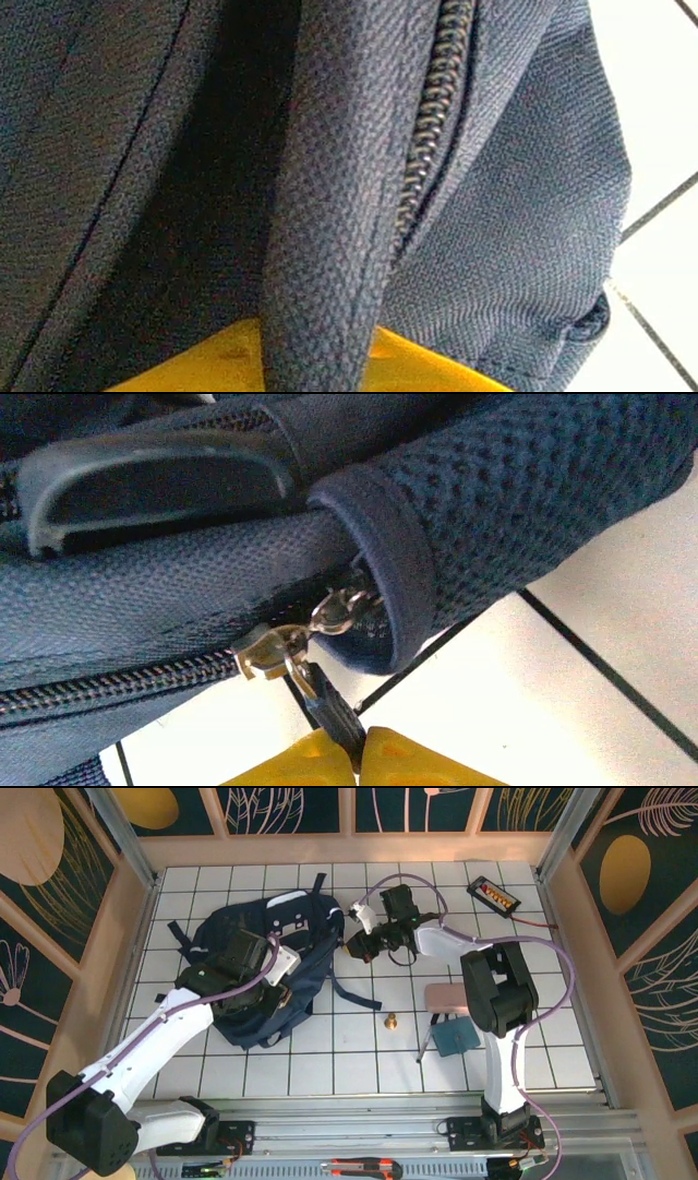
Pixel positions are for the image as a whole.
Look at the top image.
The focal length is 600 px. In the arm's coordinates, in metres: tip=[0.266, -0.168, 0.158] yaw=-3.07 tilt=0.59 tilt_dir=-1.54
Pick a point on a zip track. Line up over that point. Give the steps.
Zip track: at (445, 75)
Where the gripper would land: (278, 271)
Offset right in the image ~ 0.016 m
Offset up in the image ~ 0.038 m
Image right, in the arm's axes = (cos(yaw), sin(yaw)) = (cos(-3.07), sin(-3.07)) = (-0.997, -0.072)
Image up, in the arm's axes = (-sin(yaw), cos(yaw)) = (0.072, -0.997)
Move = offset right * image right + offset up * image up = 0.016 * (-0.997, -0.072) + 0.038 * (0.072, -0.997) = (-0.013, -0.039) m
Target = tip + move = (0.266, -0.168) + (-0.013, -0.039) = (0.253, -0.207) m
Length of the move = sqrt((-0.013)**2 + (-0.039)**2) = 0.041 m
Lined up before the move (within 0.02 m)? 0.041 >= 0.02, so no
